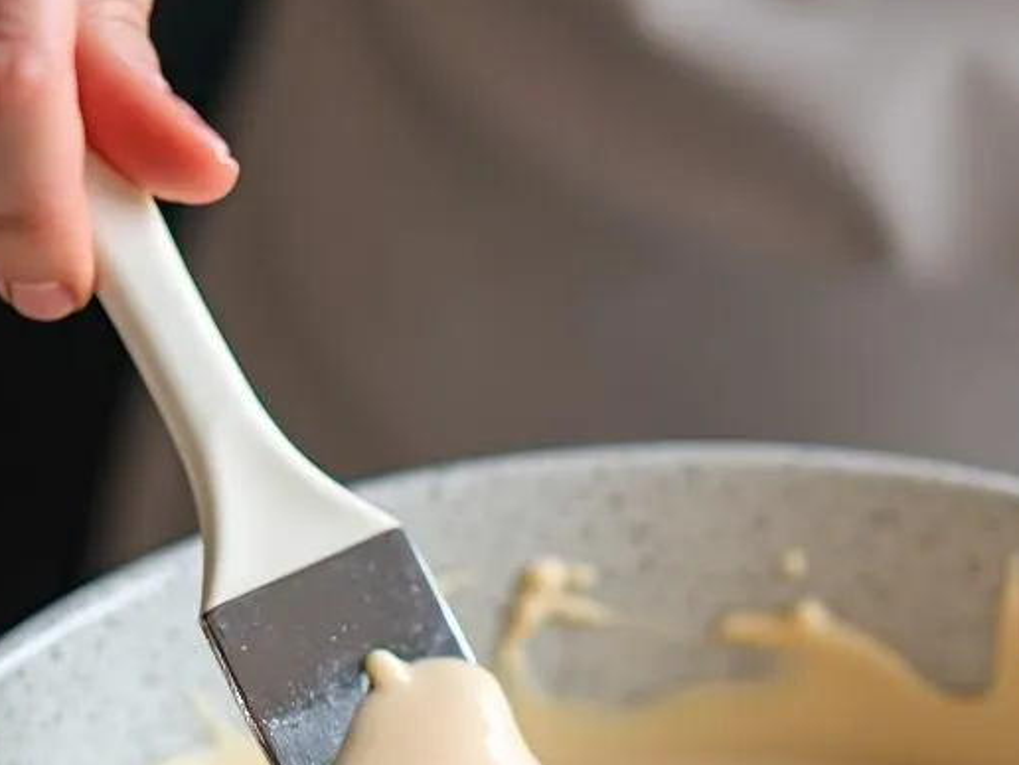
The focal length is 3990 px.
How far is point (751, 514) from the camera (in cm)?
75.7
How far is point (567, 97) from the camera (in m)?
0.85
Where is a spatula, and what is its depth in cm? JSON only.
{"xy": [263, 512], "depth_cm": 66.8}
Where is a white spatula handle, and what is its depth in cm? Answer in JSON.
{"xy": [216, 410], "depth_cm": 66.9}
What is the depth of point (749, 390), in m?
0.85
